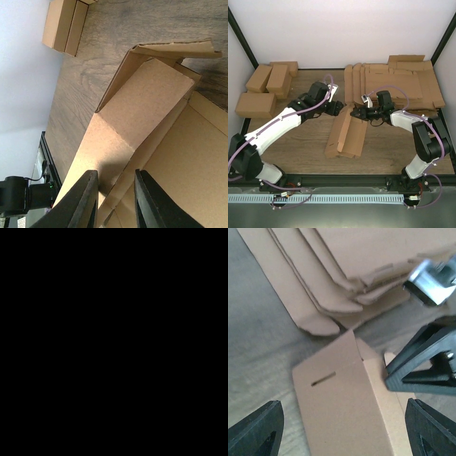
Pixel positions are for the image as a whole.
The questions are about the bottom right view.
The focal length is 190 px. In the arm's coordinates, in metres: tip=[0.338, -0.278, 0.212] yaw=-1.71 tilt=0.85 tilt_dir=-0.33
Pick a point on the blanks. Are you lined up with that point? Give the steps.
Blanks: pixel (346, 270)
Spot straight below the gripper: (320, 417)
Gap right in the picture ≈ 0.043 m
Gap up in the picture ≈ 0.270 m
Picture right, in the arm's axes = (cos(yaw), sin(yaw)) = (cos(-1.71), sin(-1.71)) = (-0.139, -0.990)
Picture up, in the arm's axes = (-sin(yaw), cos(yaw)) = (0.990, -0.139)
Move = gap right * picture right + gap up * picture up = 0.043 * (-0.139, -0.990) + 0.270 * (0.990, -0.139) = (0.261, -0.080) m
Target = tip + move = (0.338, -0.278) + (0.261, -0.080) = (0.599, -0.358) m
Length of the move = sqrt(0.261^2 + (-0.080)^2) = 0.273 m
Lined up (within 0.02 m)? 0.273 >= 0.02, so no
